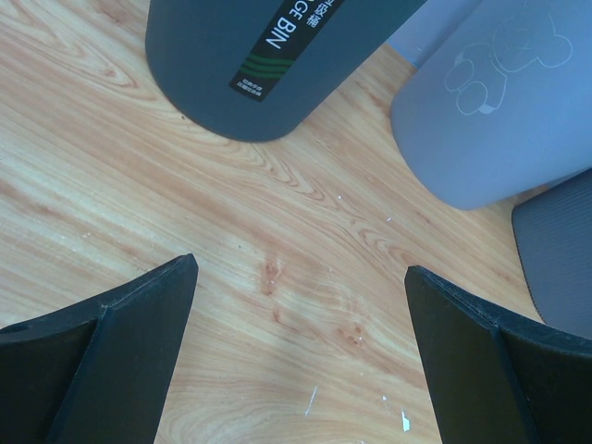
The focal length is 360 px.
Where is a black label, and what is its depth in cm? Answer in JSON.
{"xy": [299, 18], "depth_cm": 20.3}
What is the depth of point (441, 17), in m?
0.483
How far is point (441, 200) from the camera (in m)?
0.445
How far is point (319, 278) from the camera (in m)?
0.308
